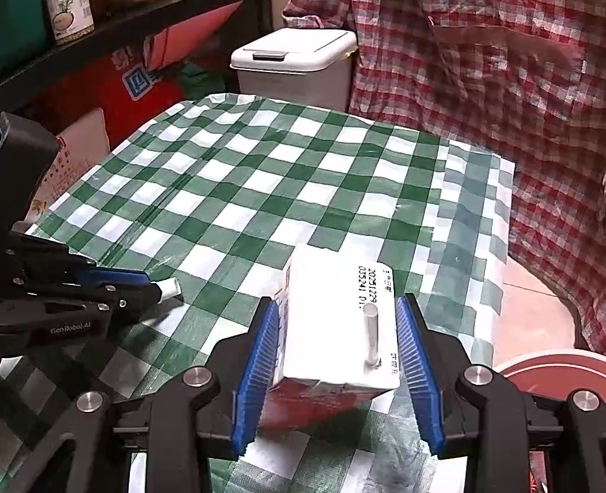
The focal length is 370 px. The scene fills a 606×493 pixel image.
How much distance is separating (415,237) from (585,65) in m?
0.400

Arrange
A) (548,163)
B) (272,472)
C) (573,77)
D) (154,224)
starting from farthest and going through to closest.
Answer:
1. (548,163)
2. (573,77)
3. (154,224)
4. (272,472)

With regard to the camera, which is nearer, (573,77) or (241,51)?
(573,77)

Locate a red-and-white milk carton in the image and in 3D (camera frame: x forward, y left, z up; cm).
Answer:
[336,322], at (11.8, -1.1, -2.5)

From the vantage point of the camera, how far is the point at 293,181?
0.374 m

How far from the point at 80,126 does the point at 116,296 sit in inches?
16.62

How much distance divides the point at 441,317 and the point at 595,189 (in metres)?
0.448

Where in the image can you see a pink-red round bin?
(589,383)

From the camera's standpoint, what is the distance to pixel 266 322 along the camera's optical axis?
106mm

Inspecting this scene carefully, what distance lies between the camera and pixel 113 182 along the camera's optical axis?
39.9 centimetres

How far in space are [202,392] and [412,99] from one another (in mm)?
782

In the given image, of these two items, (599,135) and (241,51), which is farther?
(241,51)

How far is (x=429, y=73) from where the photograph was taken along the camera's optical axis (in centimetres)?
67.1

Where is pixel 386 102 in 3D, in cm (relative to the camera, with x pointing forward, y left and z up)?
(75.3, -18.0, 31.3)

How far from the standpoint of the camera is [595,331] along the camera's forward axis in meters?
0.454

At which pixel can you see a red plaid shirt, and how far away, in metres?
[547,32], 0.404 metres

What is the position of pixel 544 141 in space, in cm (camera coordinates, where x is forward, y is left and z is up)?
(51.3, -40.7, 17.2)

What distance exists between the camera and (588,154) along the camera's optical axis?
1.484ft

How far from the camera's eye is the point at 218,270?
0.977 ft

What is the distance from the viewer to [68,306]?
16.7 cm
